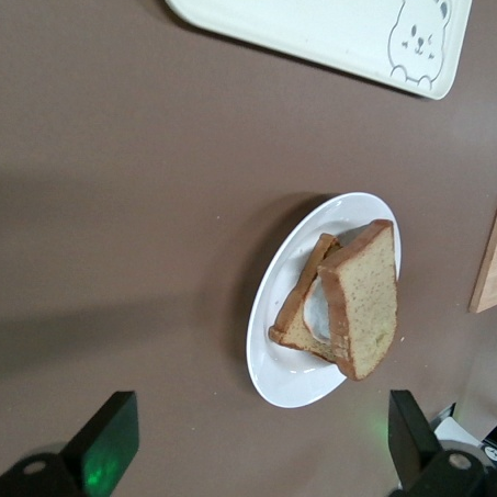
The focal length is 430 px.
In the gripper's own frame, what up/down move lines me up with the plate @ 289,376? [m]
The gripper should go 0.098 metres down.

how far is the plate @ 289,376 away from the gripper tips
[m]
approx 0.270 metres

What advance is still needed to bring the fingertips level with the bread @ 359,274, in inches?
Roughly 8.7 inches.

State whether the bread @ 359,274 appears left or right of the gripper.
Right, as far as I can tell.

